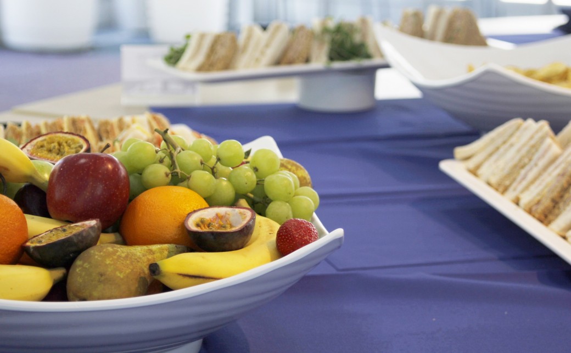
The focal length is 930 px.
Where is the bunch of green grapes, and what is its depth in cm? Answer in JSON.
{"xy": [219, 174], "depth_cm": 86.6}
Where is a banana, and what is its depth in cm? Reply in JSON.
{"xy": [218, 262], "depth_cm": 72.2}
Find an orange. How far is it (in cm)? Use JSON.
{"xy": [160, 216], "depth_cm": 76.8}
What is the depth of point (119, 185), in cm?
76.0
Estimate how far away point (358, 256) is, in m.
1.050
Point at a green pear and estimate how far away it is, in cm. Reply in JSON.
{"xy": [116, 270], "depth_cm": 70.5}
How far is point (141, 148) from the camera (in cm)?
82.4
